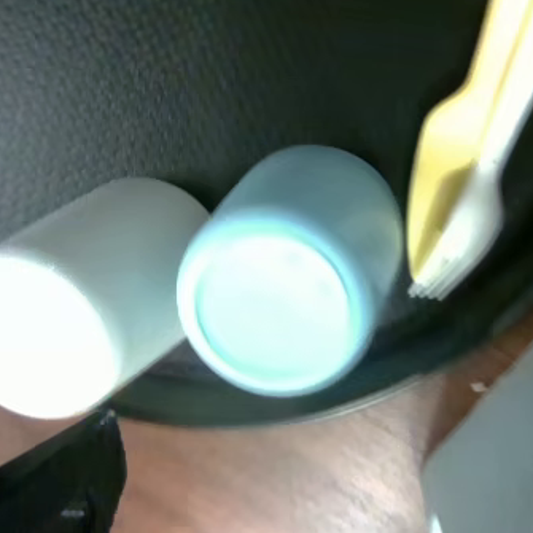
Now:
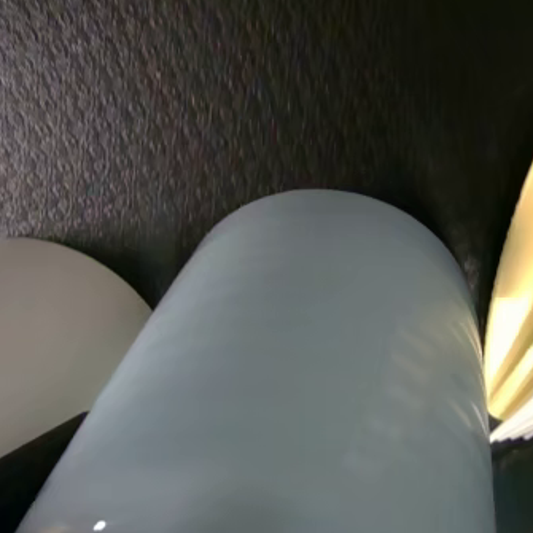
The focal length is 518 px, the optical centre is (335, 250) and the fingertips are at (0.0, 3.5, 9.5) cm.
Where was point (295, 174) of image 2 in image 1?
[298, 136]
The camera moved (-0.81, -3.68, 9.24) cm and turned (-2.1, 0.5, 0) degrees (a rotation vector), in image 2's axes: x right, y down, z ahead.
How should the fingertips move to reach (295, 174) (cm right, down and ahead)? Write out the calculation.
Match in image 1: (298, 136)
Lens distortion: small
Without the rotation = (298, 136) rotated by (2.1, -0.5, 0) degrees = (293, 116)
Shift in y = 116 − 174 = -58 px
Pixels from centre = 116 − 250 = -134 px
Depth = (focal length × move down − pixels from centre × move ahead) ÷ shift = (518 × (-3.68) − (-134) × 9.24) ÷ (-58) = (-1906.24 − (-1238.16)) ÷ (-58) = -668.08 ÷ (-58) = 11.5 cm
Right of the camera = (x − centre x) × depth ÷ focal length = (295 − 335) × 11.5 ÷ 518 = -0.9 cm
Down from the camera = (y − centre y) × depth ÷ focal length = (174 − 250) × 11.5 ÷ 518 = -1.7 cm
From the fingertips = (right, down, depth) − fingertips = (-0.9, -1.7, 11.5) − (0.0, 3.5, 9.5) = (-0.9, -5.2, 2.0) cm
Would closing now pinch that exact spot? no
